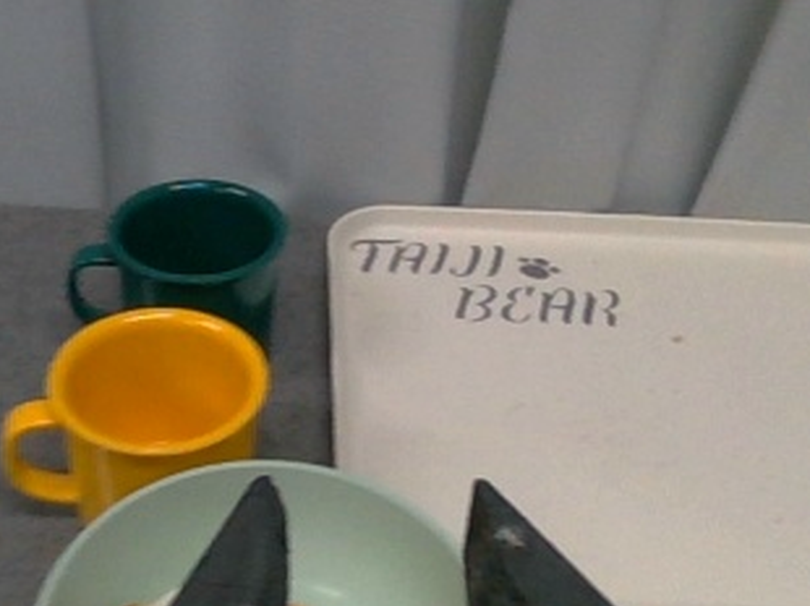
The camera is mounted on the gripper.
the yellow mug at (155, 387) camera range = 39.1 cm
the dark green mug at (197, 241) depth from viewpoint = 46.9 cm
the pale green bowl at (377, 568) depth (from camera) = 33.5 cm
